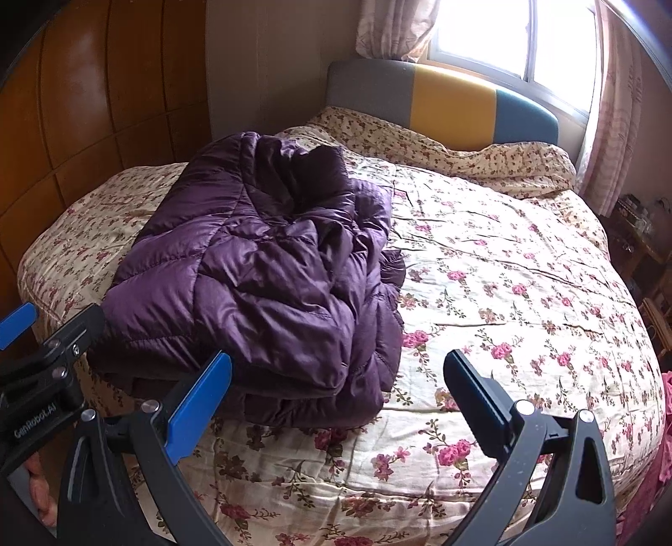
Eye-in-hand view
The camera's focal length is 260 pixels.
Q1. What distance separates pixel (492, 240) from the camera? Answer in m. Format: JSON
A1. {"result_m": 0.382}

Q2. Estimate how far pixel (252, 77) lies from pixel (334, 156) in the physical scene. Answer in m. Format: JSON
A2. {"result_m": 1.357}

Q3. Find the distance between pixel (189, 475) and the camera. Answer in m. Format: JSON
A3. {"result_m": 0.135}

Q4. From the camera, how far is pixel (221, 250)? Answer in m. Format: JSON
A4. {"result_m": 0.155}

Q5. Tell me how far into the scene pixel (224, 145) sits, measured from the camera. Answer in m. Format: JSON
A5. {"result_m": 0.252}

